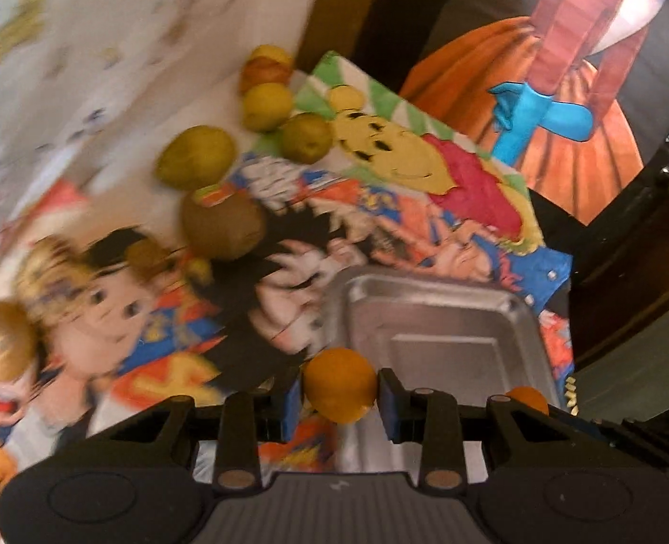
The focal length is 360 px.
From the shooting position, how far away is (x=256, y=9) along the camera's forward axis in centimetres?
37.3

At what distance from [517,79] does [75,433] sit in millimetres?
812

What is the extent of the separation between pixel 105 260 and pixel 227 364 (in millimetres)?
119

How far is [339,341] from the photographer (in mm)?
223

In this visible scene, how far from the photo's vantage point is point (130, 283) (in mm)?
211

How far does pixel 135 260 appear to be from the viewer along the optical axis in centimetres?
20.2

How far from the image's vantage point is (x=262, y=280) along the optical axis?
0.247 metres

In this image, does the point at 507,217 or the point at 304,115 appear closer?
the point at 304,115

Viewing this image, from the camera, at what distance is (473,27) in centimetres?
51.1

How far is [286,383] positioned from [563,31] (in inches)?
29.75

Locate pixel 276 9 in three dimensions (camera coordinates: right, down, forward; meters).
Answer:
(-0.083, -0.371, 0.392)

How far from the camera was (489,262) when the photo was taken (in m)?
0.323

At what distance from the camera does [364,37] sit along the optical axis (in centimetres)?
46.0

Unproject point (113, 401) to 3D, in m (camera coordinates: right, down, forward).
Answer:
(-0.121, 0.069, 0.156)

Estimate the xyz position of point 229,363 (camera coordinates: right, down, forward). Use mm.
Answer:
(-64, 55, 202)

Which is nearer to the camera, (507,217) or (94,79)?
(94,79)

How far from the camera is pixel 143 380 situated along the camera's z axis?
0.173m

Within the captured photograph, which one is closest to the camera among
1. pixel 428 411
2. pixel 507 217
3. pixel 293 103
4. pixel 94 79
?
pixel 428 411

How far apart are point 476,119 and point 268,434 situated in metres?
0.745

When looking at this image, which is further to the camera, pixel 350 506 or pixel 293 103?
pixel 293 103

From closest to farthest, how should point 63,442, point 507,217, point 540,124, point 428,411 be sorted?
point 428,411 → point 63,442 → point 507,217 → point 540,124

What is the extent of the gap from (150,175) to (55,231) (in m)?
0.101

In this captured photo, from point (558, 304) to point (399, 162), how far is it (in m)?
0.248
